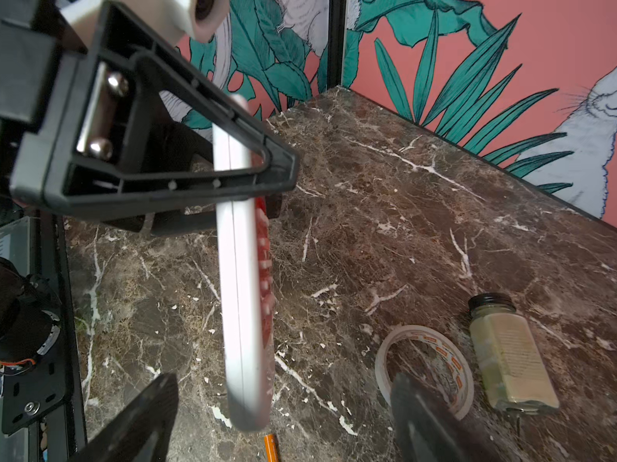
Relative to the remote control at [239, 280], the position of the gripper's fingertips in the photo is lower.
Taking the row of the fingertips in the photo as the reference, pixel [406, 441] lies below it.
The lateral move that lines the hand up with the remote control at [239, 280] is 0.6in to the left.
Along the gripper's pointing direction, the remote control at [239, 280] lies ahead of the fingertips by 1.0in.
